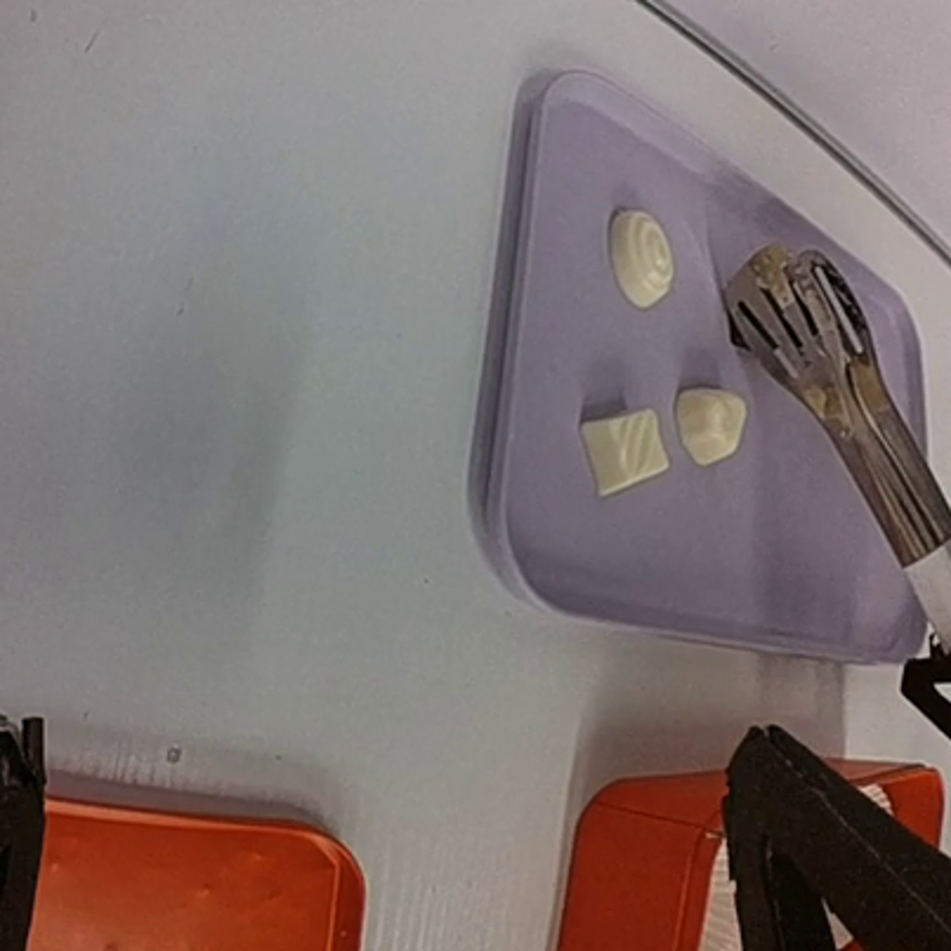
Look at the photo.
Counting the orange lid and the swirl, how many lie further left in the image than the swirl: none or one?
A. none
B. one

B

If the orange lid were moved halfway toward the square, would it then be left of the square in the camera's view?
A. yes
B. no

A

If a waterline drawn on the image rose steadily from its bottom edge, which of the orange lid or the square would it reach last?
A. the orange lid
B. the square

B

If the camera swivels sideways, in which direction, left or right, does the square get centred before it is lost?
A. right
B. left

A

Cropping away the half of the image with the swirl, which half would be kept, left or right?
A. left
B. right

A

